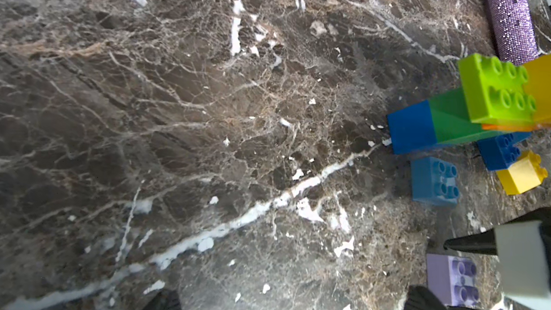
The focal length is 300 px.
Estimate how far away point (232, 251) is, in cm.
16.0
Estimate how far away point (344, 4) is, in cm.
25.9
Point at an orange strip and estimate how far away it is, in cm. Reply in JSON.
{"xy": [516, 124], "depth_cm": 16.5}
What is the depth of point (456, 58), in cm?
34.2
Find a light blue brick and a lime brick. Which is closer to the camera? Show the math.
Light blue brick: at (435, 179), depth ≈ 23.7 cm
Lime brick: at (494, 88), depth ≈ 15.0 cm
Depths: 15.0 < 23.7
Answer: lime brick
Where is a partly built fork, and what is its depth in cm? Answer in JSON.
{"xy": [446, 126], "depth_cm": 20.7}
